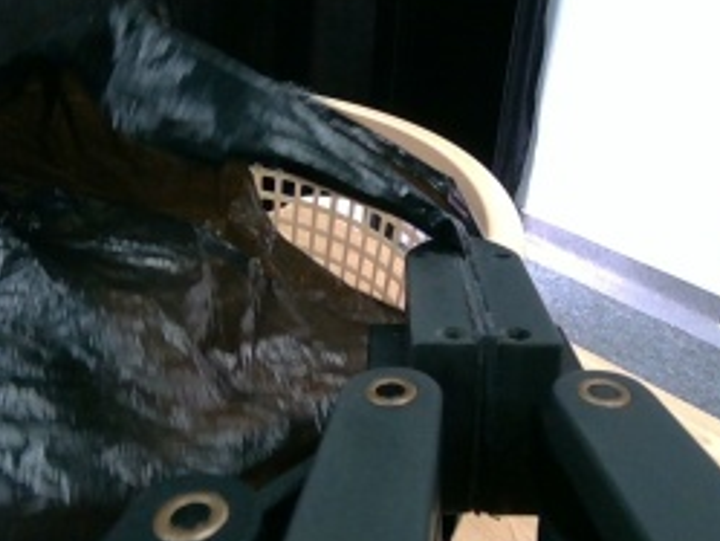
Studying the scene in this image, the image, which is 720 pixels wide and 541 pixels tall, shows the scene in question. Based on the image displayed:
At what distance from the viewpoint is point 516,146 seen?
198.3cm

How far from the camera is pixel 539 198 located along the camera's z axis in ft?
6.764

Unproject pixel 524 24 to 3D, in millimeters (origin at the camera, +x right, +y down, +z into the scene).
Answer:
(388, -576, 1433)

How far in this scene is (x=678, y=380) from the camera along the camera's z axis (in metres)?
1.487

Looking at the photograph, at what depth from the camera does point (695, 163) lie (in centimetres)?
163.6

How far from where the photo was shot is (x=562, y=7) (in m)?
1.783

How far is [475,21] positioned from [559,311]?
0.805 meters

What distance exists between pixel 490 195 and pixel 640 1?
170.0cm

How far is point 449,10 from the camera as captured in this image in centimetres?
149.0

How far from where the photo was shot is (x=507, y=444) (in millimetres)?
83

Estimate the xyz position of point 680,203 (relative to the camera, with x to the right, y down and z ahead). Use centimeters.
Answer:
(90.4, -18.7, 170.3)

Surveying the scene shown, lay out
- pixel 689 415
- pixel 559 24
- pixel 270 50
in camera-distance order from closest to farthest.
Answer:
pixel 689 415
pixel 270 50
pixel 559 24

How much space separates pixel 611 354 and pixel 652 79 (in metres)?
0.759

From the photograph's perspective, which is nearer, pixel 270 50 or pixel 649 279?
pixel 270 50

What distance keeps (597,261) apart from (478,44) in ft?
2.745

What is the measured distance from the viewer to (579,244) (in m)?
1.970

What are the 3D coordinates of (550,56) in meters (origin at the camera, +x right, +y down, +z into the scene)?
(0.584, -0.653, 1.862)

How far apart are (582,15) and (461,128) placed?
21.94 inches

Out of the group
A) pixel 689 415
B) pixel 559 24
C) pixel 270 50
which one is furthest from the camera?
pixel 559 24

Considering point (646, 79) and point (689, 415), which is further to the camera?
point (646, 79)

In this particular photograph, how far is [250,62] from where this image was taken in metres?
1.467

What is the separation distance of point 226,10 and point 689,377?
1381mm

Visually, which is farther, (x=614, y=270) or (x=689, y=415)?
(x=614, y=270)
